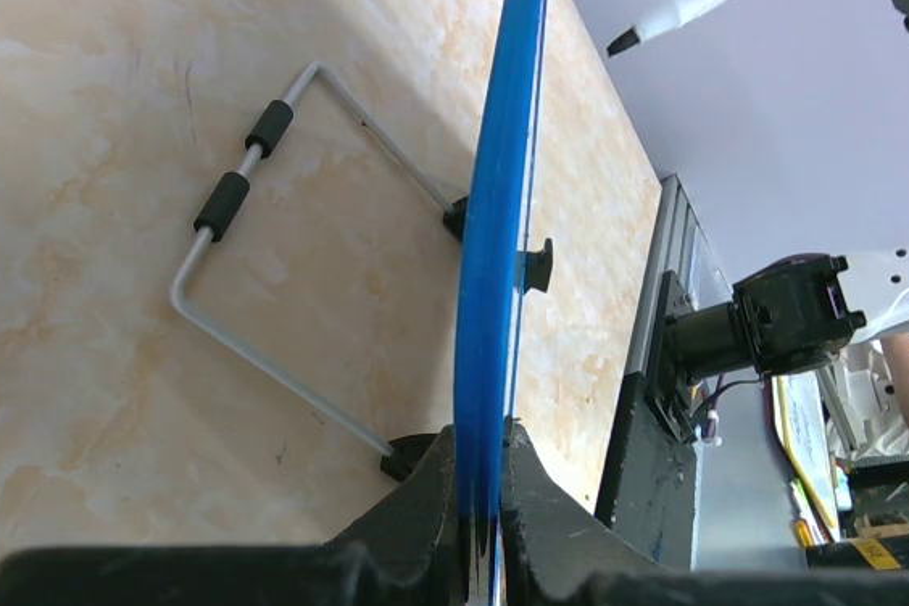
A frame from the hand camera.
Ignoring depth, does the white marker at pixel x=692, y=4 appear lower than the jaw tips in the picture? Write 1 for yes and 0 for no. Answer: 0
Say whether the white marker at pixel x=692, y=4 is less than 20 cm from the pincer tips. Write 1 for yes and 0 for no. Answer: 1
